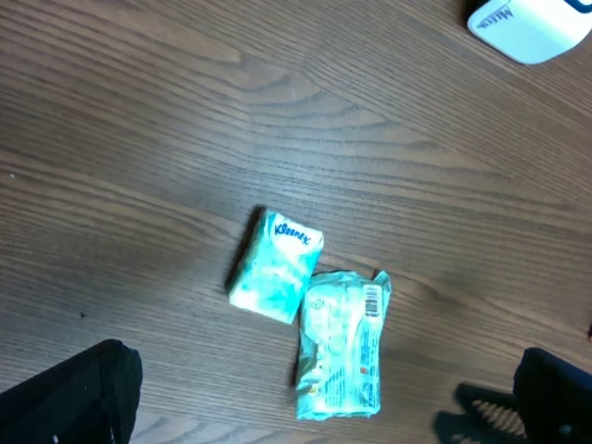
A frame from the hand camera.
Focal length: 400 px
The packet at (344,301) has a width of 0.063 m.
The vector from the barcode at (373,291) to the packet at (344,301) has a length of 0.026 m.
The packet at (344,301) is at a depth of 0.322 m.
